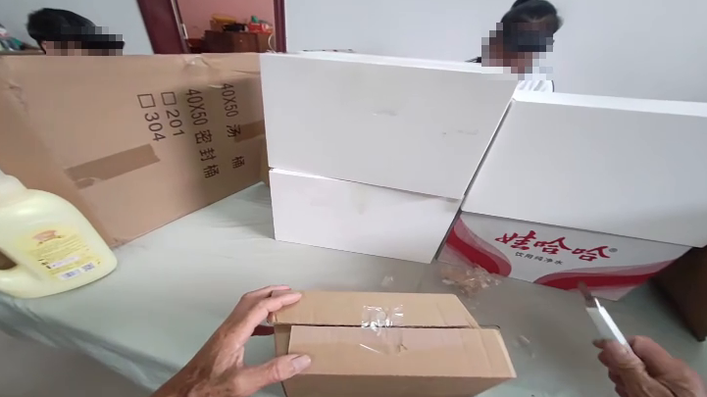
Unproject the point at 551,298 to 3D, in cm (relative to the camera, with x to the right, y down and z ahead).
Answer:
(37.0, 25.1, 57.5)

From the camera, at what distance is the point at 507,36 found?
1174 mm

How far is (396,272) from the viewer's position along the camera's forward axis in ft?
1.976

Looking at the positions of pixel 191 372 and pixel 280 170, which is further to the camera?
pixel 280 170

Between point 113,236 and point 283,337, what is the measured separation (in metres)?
0.538

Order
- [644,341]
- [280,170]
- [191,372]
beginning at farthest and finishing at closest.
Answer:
[280,170] → [644,341] → [191,372]

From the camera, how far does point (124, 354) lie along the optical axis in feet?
1.394

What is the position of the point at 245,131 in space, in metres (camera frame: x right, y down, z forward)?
(-0.281, -0.220, 0.816)

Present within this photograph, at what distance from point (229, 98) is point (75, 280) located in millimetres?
577

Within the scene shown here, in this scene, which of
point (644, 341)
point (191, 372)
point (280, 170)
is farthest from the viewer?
point (280, 170)

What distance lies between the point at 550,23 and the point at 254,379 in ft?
4.808

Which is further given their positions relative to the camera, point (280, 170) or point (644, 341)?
point (280, 170)

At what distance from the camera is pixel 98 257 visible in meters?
0.514

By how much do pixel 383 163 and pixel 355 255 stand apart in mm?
279

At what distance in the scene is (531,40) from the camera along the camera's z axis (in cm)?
116.1

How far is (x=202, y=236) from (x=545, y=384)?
0.708 meters

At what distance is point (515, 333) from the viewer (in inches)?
19.38

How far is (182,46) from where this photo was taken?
2.148m

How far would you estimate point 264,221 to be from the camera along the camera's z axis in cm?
73.9

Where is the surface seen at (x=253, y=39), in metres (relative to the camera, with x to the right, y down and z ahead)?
(-1.495, -3.026, 4.894)

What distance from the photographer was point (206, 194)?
2.601ft

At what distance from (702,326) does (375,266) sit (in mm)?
541
